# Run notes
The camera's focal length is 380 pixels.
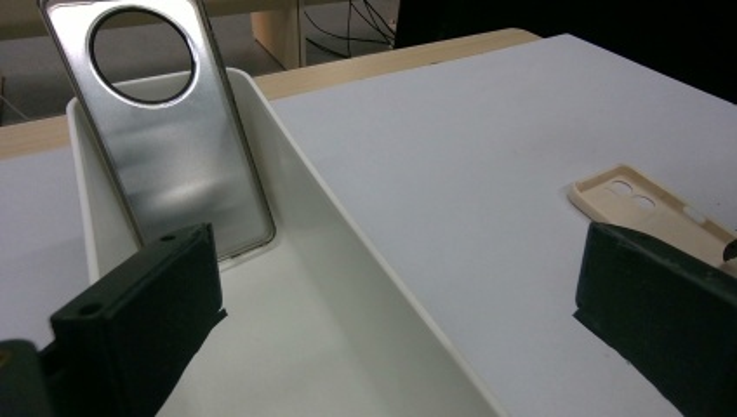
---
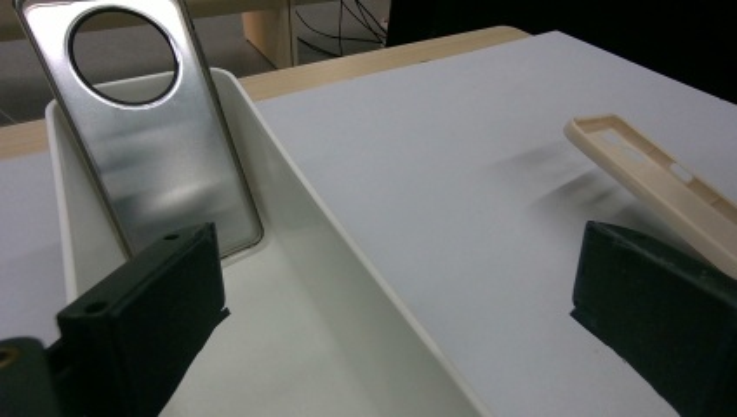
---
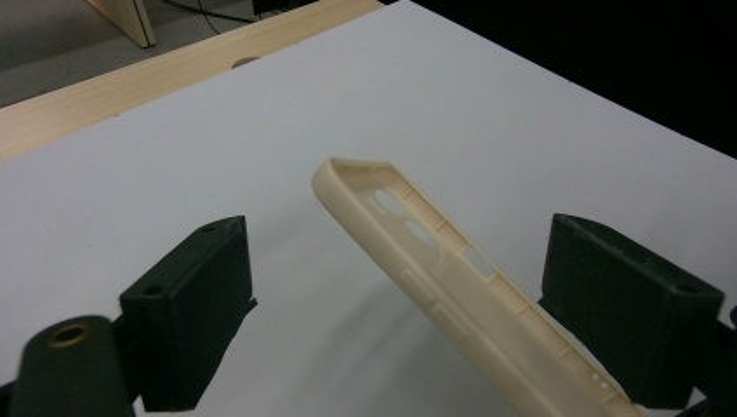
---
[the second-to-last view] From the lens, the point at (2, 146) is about 13.7 in away.
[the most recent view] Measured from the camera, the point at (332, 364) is 8.5 in away.
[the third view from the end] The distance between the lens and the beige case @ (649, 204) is 12.8 in.
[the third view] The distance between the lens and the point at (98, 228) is 9.9 in.
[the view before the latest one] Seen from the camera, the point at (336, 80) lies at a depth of 18.9 in.
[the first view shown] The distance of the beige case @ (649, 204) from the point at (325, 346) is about 11.9 in.
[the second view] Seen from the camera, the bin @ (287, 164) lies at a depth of 7.0 in.
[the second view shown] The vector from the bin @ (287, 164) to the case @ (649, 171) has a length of 10.1 in.
